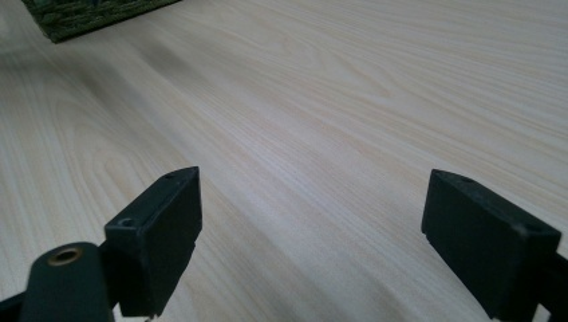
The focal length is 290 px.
If you stretched a string from the point at [315, 293] straight to the point at [86, 14], how long would it be? Tell me briefly. Somewhere around 35.1 cm.
Is the point at [239, 303] nearer to the point the photo was taken from than the point at [133, 40]? Yes
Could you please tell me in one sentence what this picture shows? Two black gripper fingers are held open over a pale wood-grain surface, with part of a dark green textured object at the top left.
Compute the depth of the point at [340, 212] in camera coordinates. Tell me briefly. Close to 14.5 cm.
Which one is closer up, the point at [86, 14] or the point at [16, 243]? Tell me briefly. That would be the point at [16, 243].
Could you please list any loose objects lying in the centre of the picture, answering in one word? None
